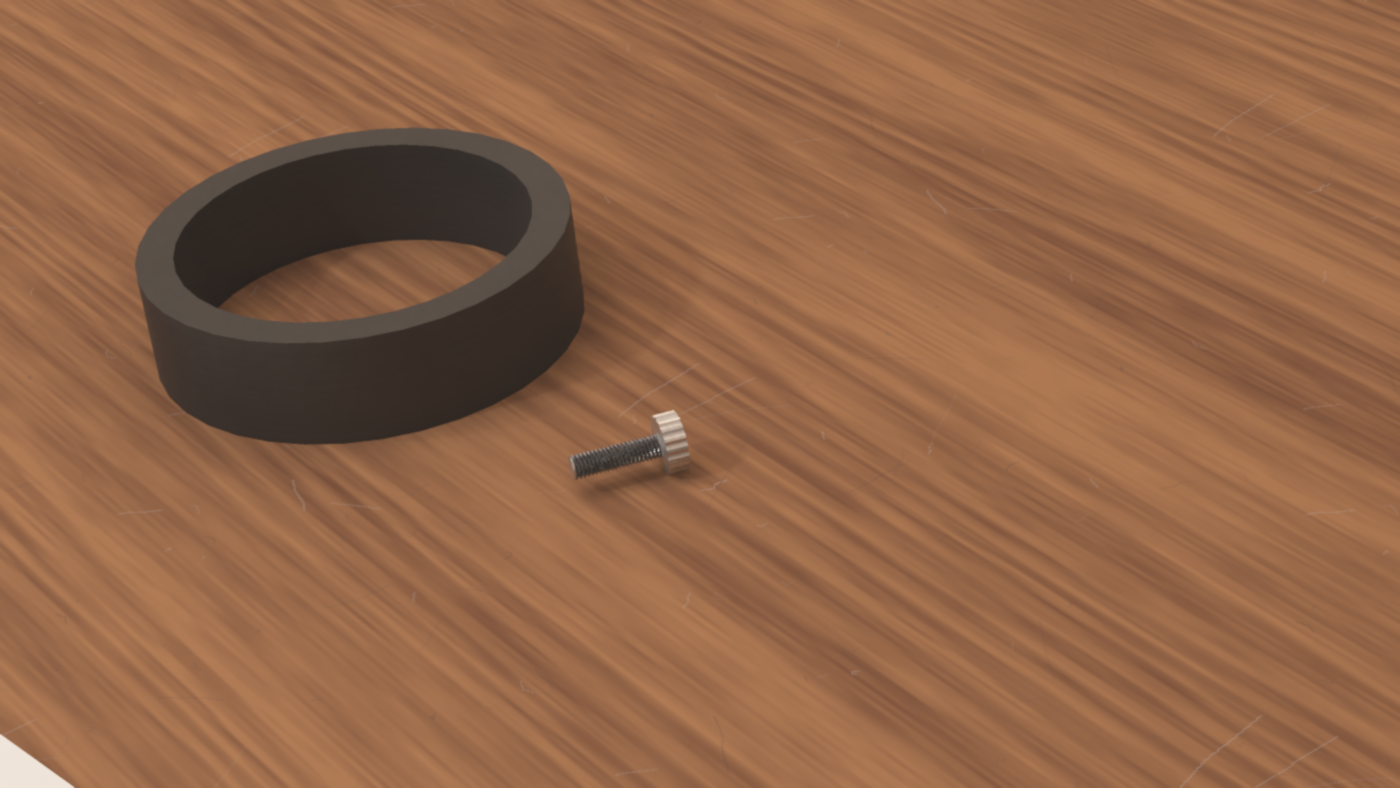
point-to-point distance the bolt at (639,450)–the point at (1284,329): 0.134 meters
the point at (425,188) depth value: 0.722 meters
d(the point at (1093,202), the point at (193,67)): 0.242 meters
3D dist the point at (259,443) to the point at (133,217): 0.112 meters
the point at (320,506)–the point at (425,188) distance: 0.106 meters
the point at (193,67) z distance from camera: 0.820 meters
